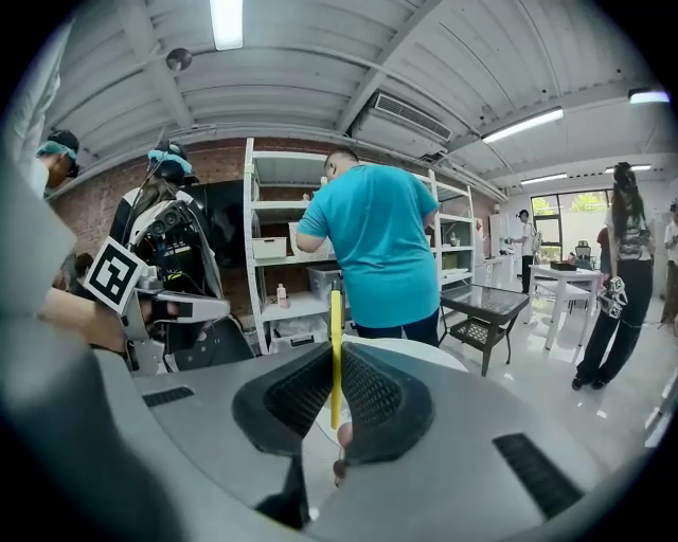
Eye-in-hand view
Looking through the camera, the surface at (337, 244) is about 69.3 centimetres away.
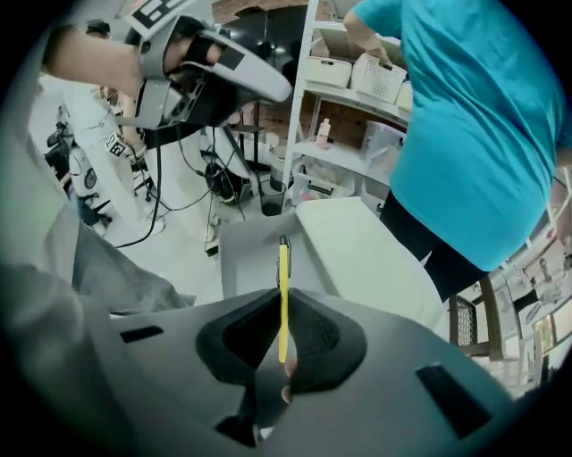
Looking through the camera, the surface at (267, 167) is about 162.1 centimetres away.
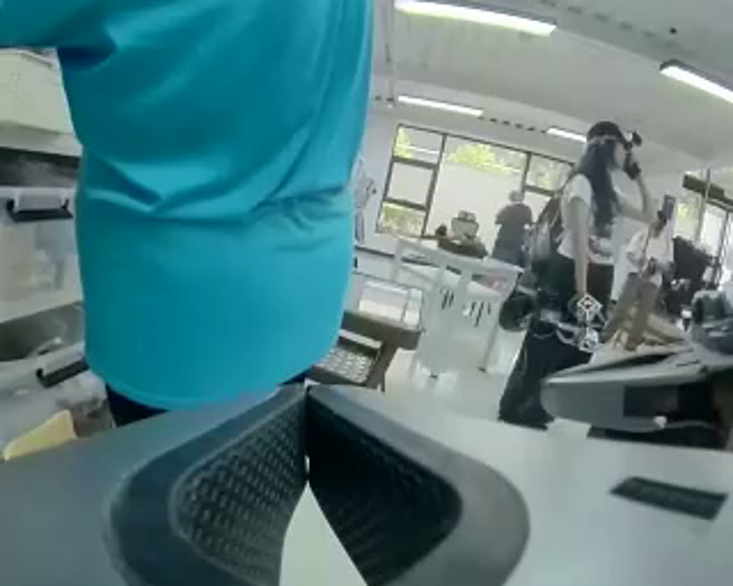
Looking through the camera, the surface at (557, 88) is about 340.9 centimetres away.
